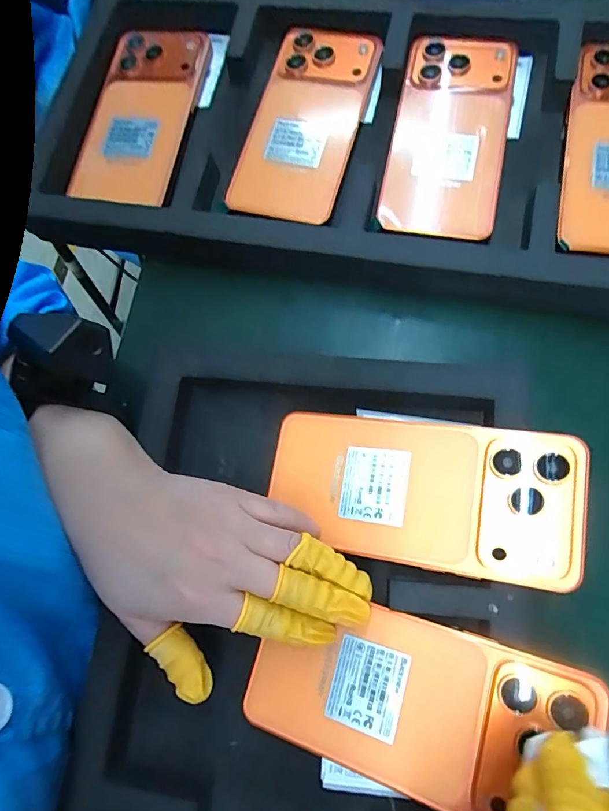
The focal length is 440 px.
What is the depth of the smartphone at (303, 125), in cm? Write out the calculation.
Edge pixels: (336, 32), (272, 219)
Physical size parallel to the image plane ≈ 14.0 cm
Size in pixels = √((336 − 272)² + (219 − 32)²) = 198 px
Depth = focal length × physical size / size in pixels = 440 × 14.0 / 198 = 31.1 cm
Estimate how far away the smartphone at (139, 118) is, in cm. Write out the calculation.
Edge pixels: (170, 31), (112, 203)
Physical size parallel to the image plane ≈ 13.8 cm
Size in pixels = √((170 − 112)² + (203 − 31)²) = 182 px
Depth = focal length × physical size / size in pixels = 440 × 13.8 / 182 = 33.4 cm
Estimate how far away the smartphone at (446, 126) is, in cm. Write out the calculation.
Edge pixels: (462, 38), (432, 237)
Physical size parallel to the image plane ≈ 13.9 cm
Size in pixels = √((462 − 432)² + (237 − 38)²) = 201 px
Depth = focal length × physical size / size in pixels = 440 × 13.9 / 201 = 30.4 cm
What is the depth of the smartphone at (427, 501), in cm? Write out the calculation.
Edge pixels: (269, 478), (587, 518)
Physical size parallel to the image plane ≈ 17.3 cm
Size in pixels = √((587 − 269)² + (518 − 478)²) = 321 px
Depth = focal length × physical size / size in pixels = 440 × 17.3 / 321 = 23.7 cm
